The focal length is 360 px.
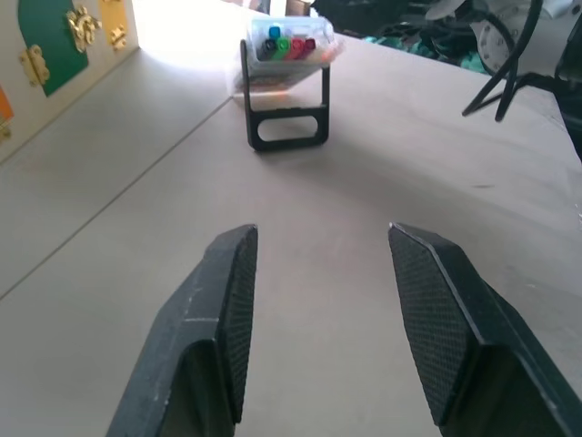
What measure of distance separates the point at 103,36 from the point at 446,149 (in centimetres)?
37.1

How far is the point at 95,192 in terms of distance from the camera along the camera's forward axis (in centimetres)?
26.0

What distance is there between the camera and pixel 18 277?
20.4 cm

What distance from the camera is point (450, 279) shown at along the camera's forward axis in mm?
68

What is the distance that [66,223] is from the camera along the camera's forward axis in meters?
0.236

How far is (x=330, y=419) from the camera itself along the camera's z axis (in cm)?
16.8

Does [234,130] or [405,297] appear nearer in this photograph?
[405,297]

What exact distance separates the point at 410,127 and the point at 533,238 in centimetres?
16.6

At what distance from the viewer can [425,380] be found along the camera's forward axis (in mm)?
77

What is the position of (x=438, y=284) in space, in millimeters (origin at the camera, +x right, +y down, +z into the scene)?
(29, 13, 70)

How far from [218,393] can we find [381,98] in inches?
16.28

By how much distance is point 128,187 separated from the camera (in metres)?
0.270

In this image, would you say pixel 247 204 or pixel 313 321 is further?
pixel 247 204

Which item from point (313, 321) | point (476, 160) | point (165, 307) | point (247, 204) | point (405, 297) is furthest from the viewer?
point (476, 160)

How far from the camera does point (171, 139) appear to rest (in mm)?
318

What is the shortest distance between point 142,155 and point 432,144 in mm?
282

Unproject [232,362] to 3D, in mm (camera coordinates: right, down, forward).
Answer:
(-11, 26, 64)

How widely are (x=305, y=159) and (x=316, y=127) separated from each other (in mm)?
57

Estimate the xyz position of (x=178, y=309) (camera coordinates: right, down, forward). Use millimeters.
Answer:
(-20, 16, 63)

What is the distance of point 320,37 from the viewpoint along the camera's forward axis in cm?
27.3

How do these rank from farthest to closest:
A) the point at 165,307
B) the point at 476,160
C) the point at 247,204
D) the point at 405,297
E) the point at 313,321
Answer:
1. the point at 476,160
2. the point at 247,204
3. the point at 313,321
4. the point at 405,297
5. the point at 165,307

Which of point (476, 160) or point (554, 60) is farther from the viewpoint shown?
point (476, 160)

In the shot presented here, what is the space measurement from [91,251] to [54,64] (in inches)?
7.39
